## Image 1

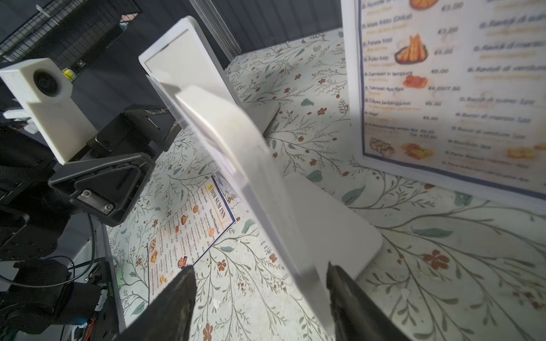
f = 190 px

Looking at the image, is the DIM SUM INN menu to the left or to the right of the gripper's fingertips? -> left
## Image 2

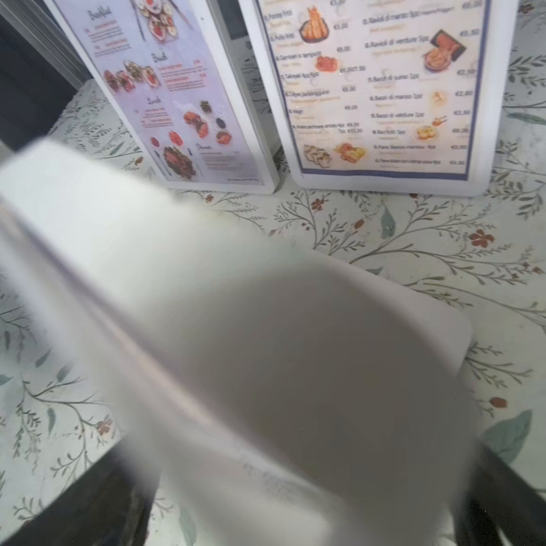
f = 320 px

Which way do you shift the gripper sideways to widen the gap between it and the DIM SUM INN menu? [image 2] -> left
